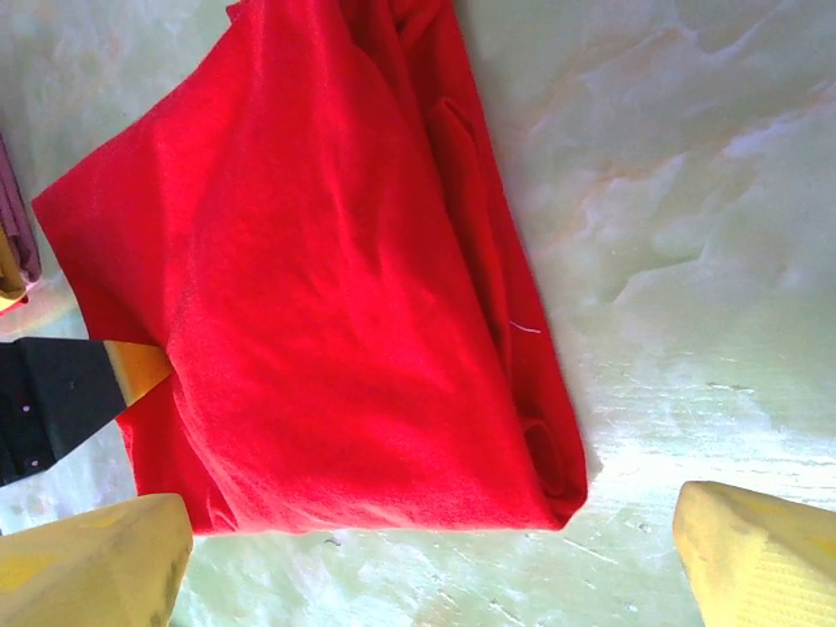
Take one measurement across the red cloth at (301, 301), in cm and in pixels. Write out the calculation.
Real size ≈ 20.0 cm
Edges: (223, 37), (369, 526)
Size in pixels = √((369 − 223)² + (526 − 37)²) = 510 px
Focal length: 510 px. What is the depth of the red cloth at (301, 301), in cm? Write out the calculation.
Depth = focal length × real size ÷ size in pixels = 510 × 20.0 ÷ 510 = 20.0 cm
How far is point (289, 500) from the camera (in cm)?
21.2
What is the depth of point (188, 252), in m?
0.22
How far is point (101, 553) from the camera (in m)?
0.07
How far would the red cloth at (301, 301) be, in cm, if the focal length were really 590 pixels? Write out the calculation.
Depth = focal length × real size ÷ size in pixels = 590 × 20.0 ÷ 510 = 23.1 cm
